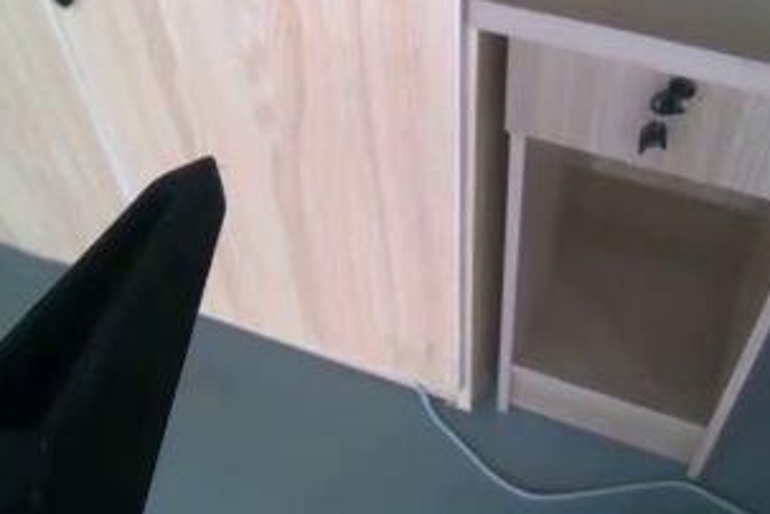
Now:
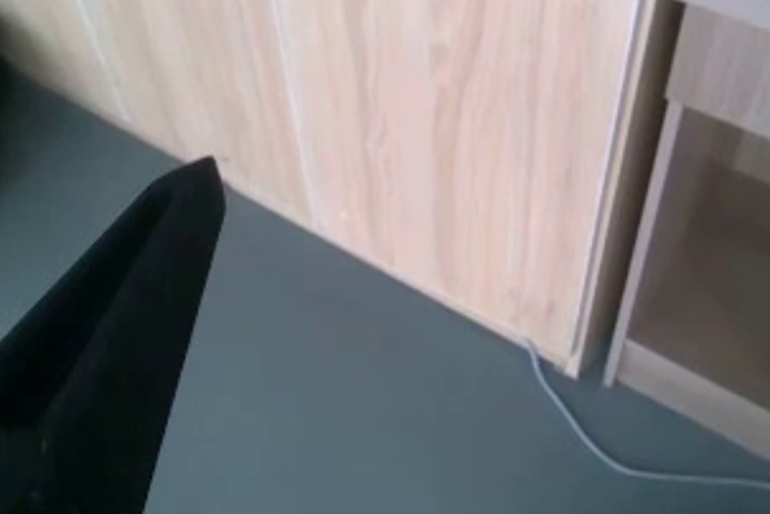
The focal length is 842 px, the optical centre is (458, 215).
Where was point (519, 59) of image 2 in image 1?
[350, 110]
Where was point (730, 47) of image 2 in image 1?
[560, 75]
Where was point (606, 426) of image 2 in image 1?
[507, 455]
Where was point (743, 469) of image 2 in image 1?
[646, 472]
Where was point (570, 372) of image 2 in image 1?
[463, 406]
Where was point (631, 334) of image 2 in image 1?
[516, 360]
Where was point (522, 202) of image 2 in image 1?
[381, 250]
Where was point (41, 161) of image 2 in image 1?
out of view
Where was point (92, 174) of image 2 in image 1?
out of view
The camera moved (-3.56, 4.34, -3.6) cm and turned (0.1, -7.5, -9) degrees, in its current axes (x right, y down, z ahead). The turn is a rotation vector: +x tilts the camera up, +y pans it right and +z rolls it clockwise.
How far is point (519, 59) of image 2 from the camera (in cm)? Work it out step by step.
In image 1: (350, 110)
Lens distortion: small
Corrected for the turn = (350, 110) rotated by (-0.1, 7.5, 9) degrees = (478, 105)
Disparity in y = 105 - 59 = 46 px
Pixels from centre = 105 - 215 = -110 px
Depth = (focal length × move down - pixels from centre × move ahead) / disparity = (842 × 4.34 - (-110) × (-3.6)) / 46 = (3654.28 - 396) / 46 = 3258.28 / 46 = 70.8 cm
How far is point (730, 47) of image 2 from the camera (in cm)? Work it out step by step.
In image 1: (560, 75)
Lens distortion: small
Corrected for the turn = (560, 75) rotated by (-0.1, 7.5, 9) degrees = (695, 100)
Disparity in y = 100 - 47 = 53 px
Pixels from centre = 100 - 215 = -115 px
Depth = (focal length × move down - pixels from centre × move ahead) / disparity = (842 × 4.34 - (-115) × (-3.6)) / 53 = (3654.28 - 414) / 53 = 3240.28 / 53 = 61.1 cm
